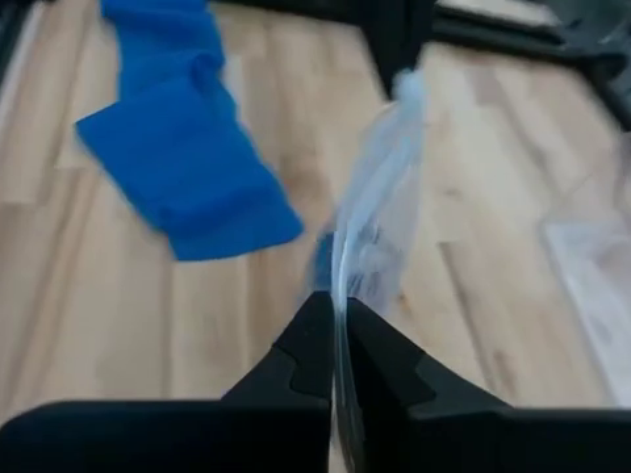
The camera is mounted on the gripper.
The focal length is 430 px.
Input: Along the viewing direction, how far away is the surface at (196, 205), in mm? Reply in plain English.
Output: The distance between the lens and the surface at (196, 205) is 303 millimeters.
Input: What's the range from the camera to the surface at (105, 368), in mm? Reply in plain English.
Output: The range from the camera to the surface at (105, 368) is 244 millimeters.
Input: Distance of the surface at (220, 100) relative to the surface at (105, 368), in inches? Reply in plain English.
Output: Between the surface at (105, 368) and the surface at (220, 100), the distance is 9.6 inches.
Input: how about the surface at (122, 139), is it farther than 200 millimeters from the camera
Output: Yes.
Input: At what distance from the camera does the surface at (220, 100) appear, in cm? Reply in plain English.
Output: The camera is separated from the surface at (220, 100) by 37.8 centimeters.
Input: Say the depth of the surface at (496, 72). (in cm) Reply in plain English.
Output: The surface at (496, 72) is at a depth of 58.4 centimeters.
